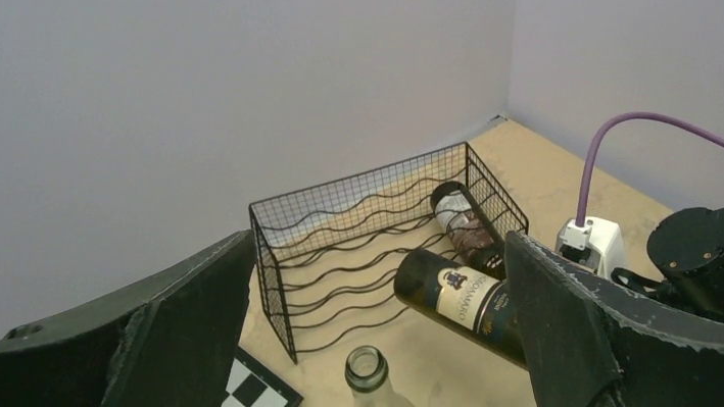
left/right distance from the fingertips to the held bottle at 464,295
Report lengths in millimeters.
right by 75 millimeters

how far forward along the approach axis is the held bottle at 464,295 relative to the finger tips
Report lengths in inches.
5.2 inches

